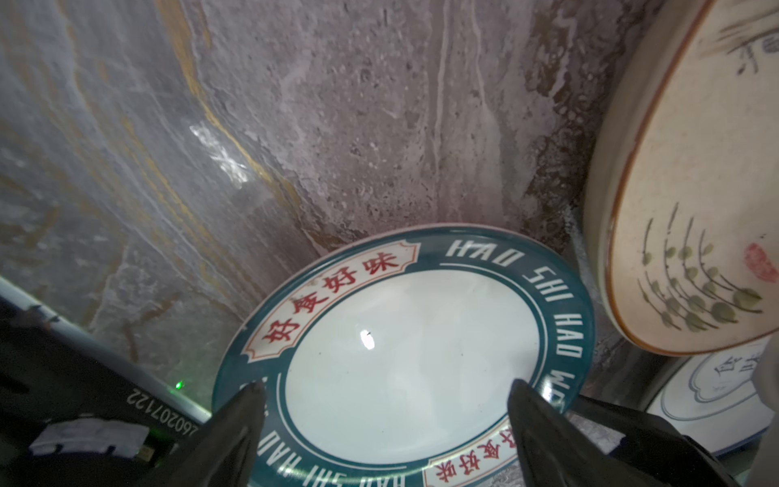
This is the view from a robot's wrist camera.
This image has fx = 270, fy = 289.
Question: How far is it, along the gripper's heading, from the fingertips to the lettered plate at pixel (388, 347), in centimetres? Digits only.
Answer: 3.4

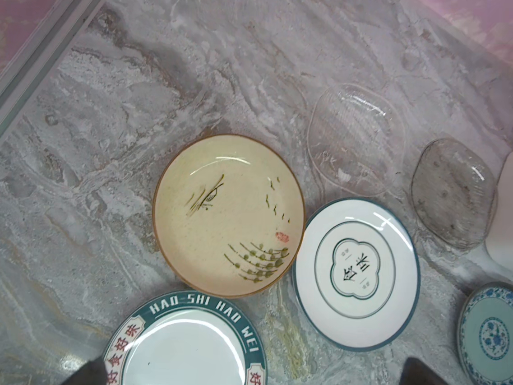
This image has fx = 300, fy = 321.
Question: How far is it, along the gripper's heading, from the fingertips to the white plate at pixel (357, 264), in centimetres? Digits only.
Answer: 26.6

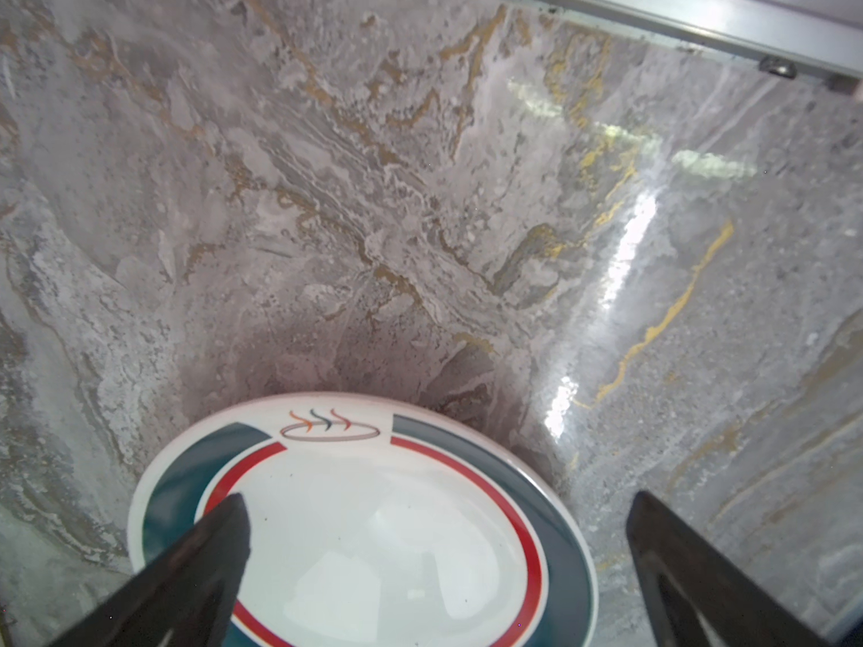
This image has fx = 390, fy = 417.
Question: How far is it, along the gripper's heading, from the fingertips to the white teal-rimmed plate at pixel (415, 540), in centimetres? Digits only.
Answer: 3.7

